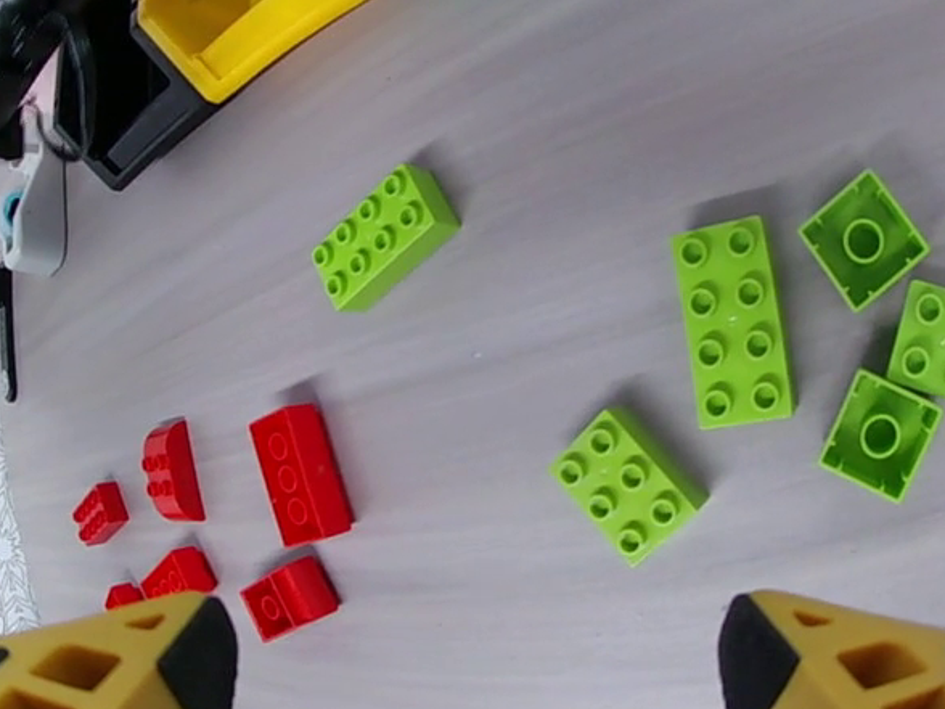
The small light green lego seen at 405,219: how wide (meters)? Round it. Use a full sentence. The small light green lego seen at 405,219 is approximately 0.03 m in width.
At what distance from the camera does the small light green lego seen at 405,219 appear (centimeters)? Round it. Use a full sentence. In camera coordinates, the small light green lego seen at 405,219 has a depth of 27 cm.
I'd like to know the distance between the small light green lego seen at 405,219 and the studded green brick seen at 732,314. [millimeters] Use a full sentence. The Euclidean distance from the small light green lego seen at 405,219 to the studded green brick seen at 732,314 measures 133 mm.
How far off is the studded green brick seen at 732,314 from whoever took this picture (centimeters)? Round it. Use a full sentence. The studded green brick seen at 732,314 has a depth from the camera of 20 cm.
